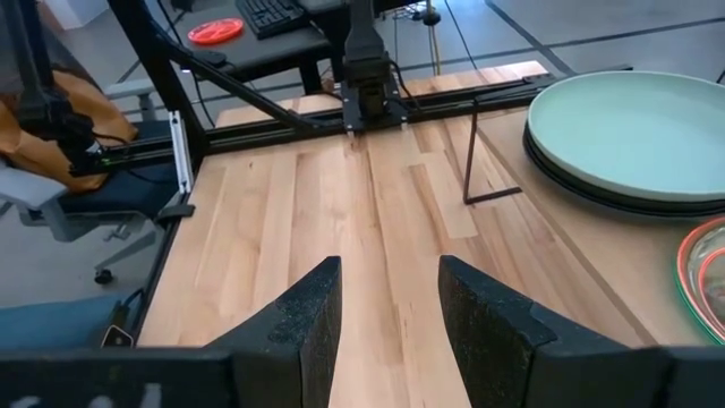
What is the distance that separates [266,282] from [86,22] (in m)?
5.24

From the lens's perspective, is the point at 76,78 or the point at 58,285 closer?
the point at 76,78

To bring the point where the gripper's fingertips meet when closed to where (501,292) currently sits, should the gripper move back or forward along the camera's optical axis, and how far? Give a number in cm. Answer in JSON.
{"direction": "back", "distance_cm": 3.0}

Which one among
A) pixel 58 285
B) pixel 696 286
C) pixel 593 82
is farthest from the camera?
pixel 58 285

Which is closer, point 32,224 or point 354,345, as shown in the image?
point 354,345

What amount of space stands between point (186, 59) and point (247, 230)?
0.31m

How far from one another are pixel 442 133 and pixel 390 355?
1.441 feet

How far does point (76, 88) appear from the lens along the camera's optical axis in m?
1.20

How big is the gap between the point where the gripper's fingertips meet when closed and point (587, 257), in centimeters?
26.5

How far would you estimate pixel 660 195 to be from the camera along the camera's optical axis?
27.4 cm

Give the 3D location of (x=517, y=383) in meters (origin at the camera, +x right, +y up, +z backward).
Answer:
(0.028, -0.031, -0.064)

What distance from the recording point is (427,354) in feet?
1.34

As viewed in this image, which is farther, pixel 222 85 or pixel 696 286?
pixel 222 85

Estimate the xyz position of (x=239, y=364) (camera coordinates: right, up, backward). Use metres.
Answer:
(-0.011, -0.015, -0.035)

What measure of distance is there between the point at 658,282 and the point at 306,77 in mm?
920

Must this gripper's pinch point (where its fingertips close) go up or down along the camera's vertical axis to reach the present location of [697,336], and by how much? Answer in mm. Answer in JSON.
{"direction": "down", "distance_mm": 68}

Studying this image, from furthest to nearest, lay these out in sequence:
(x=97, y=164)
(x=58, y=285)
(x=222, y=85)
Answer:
(x=58, y=285), (x=97, y=164), (x=222, y=85)

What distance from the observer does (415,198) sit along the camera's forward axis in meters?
0.58

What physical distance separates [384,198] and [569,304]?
0.29 metres

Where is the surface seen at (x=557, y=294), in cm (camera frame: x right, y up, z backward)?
(24.1, -10.6, -44.0)

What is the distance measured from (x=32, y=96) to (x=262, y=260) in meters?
0.52

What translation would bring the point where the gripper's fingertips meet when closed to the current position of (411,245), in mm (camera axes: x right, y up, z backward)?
(64, -36, -411)

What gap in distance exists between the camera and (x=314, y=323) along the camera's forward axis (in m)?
0.07

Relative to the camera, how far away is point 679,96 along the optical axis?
0.37 meters

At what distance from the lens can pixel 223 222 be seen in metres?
0.60

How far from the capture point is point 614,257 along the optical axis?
299 mm

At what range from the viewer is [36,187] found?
995mm
